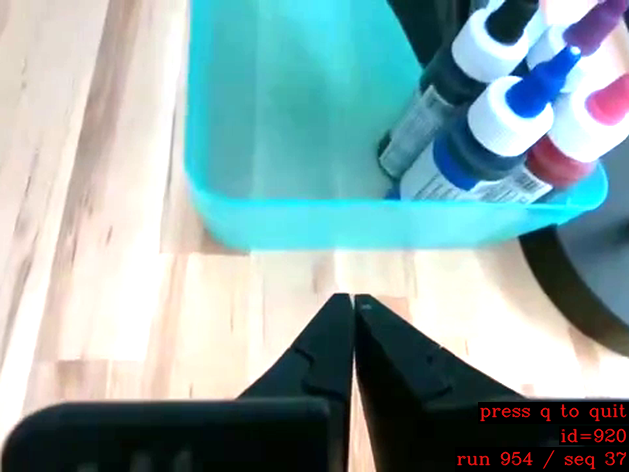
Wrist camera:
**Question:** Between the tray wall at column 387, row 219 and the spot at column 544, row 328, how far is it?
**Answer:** Looks like 12.6 cm.

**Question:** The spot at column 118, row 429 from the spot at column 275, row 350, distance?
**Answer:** I'd say 16.5 cm.

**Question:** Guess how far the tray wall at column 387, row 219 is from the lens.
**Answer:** It's roughly 17.9 cm from the lens.

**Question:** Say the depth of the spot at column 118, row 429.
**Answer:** Maybe 3.5 cm.

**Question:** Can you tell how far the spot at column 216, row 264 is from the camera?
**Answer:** Close to 20.6 cm.

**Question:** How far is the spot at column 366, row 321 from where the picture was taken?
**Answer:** The spot at column 366, row 321 sits about 8.6 cm away.

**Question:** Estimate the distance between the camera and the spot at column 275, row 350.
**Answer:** Looks like 19.7 cm.

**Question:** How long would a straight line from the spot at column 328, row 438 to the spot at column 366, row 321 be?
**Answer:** 5.1 cm

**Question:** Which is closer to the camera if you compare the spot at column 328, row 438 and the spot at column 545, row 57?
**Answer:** The spot at column 328, row 438, it seems.

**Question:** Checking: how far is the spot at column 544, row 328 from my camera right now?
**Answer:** That's 23.4 cm.

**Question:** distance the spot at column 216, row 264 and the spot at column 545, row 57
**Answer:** ~16.8 cm

